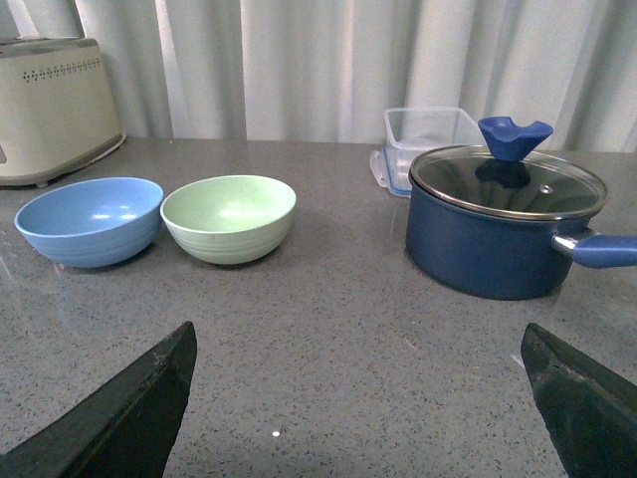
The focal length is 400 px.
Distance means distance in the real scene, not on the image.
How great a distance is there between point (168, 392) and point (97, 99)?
0.719 meters

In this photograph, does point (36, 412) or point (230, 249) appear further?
point (230, 249)

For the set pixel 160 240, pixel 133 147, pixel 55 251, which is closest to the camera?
pixel 55 251

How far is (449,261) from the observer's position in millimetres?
353

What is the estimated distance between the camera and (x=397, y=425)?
24.5 centimetres

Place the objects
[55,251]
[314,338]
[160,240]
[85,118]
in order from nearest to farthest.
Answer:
[314,338], [55,251], [160,240], [85,118]

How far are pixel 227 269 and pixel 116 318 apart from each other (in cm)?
10.7

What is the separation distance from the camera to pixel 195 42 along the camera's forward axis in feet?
2.242

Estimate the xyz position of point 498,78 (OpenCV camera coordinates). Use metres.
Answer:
(0.318, -0.294, 0.697)

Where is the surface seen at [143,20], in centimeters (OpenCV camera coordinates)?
(-30.7, -39.1, 68.7)

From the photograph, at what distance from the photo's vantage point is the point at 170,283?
37.3cm

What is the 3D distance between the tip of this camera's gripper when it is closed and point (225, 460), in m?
0.174

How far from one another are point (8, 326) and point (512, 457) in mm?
385

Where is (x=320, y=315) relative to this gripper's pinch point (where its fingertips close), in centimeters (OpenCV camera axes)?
(-0.6, 3.8, 23.5)

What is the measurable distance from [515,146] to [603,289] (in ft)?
0.533

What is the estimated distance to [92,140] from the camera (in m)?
0.648

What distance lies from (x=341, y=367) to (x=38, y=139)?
0.533 metres

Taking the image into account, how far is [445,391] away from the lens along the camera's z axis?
26.7cm

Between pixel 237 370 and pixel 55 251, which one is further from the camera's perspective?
pixel 55 251

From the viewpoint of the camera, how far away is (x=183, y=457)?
22.9cm

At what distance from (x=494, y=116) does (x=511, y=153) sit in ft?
1.444

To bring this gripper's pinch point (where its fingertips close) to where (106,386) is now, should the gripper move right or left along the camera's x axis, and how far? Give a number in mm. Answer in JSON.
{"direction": "left", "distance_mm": 48}

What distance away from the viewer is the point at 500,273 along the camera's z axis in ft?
1.095

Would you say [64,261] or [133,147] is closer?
[64,261]

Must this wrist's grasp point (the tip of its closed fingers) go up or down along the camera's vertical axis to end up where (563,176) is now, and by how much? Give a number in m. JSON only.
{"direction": "up", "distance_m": 0.084}

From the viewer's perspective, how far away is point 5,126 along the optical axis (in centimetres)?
51.1

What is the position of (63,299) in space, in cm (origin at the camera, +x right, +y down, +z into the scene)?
(-23.0, 5.0, 35.4)
